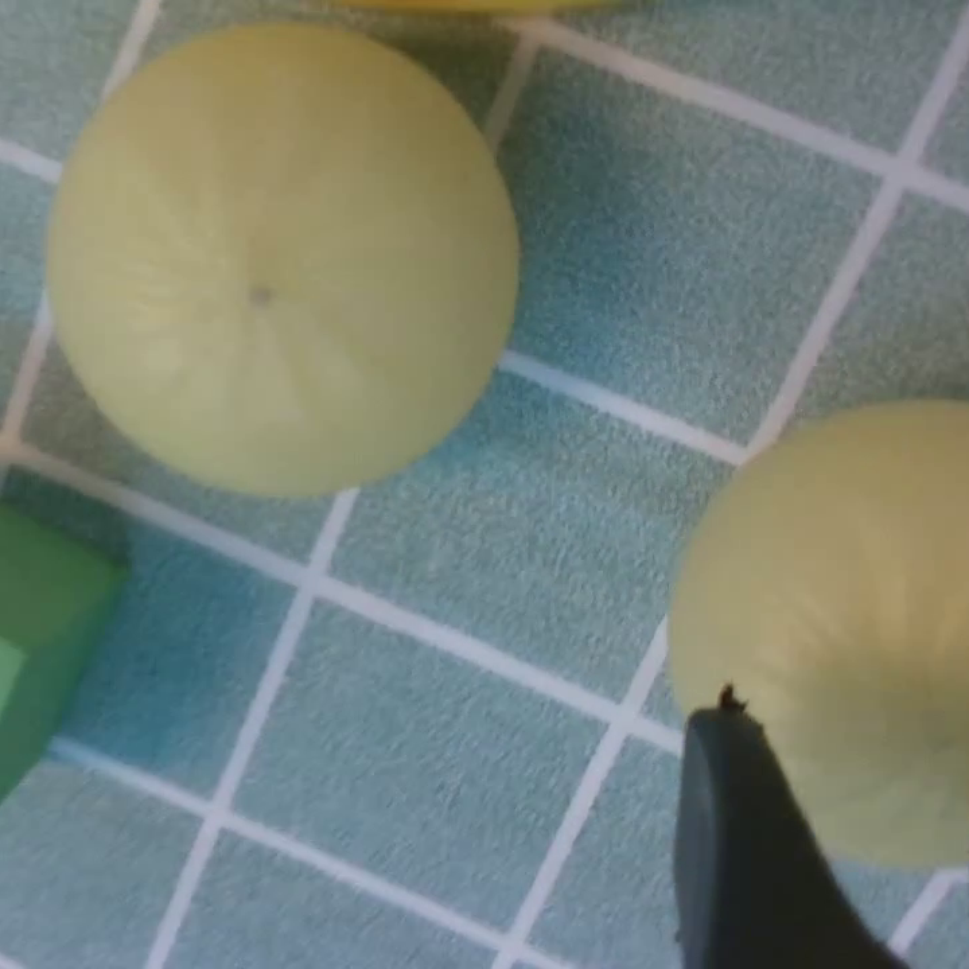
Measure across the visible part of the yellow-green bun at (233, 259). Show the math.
True size ≈ 5.3 cm
Edges: (49, 259), (517, 259)
Apparent size = 517 - 49 = 468 px
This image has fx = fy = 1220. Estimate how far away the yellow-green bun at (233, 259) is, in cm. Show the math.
Depth = focal length × true size / apparent size = 1220 × 5.3 / 468 = 13.8 cm
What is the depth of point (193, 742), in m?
0.182
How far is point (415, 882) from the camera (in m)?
0.181
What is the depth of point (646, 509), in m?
0.164
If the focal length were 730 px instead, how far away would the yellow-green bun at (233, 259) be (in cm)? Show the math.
Depth = focal length × true size / apparent size = 730 × 5.3 / 468 = 8.3 cm
